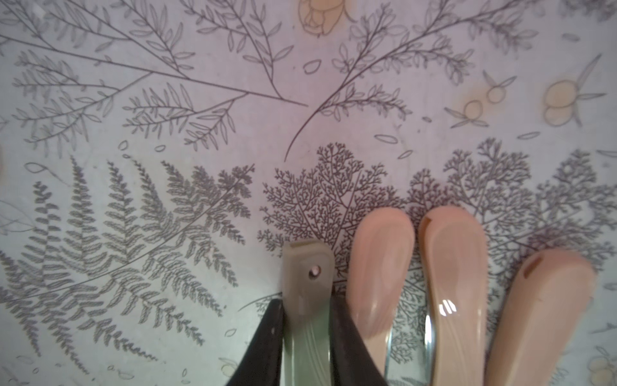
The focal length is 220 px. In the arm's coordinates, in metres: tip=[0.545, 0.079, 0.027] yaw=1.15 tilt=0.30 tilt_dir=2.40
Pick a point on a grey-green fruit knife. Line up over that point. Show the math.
Grey-green fruit knife: at (307, 271)
Going straight down, the gripper lands at: (306, 316)
Error right in the picture ≈ -0.001 m
Error up in the picture ≈ 0.024 m
Picture right, in the arm's axes = (cos(yaw), sin(yaw)) = (cos(1.15), sin(1.15)) = (0.408, 0.913)
Picture up, in the arm's axes = (-sin(yaw), cos(yaw)) = (-0.913, 0.408)
Move = error right × picture right + error up × picture up = -0.001 × (0.408, 0.913) + 0.024 × (-0.913, 0.408) = (-0.022, 0.009) m
Target = tip + move = (0.545, 0.079) + (-0.022, 0.009) = (0.523, 0.088) m
Length of the move = √((-0.022)² + 0.009²) = 0.024 m
Lined up before moving (within 0.02 m)? 0.024 ≥ 0.02, so no
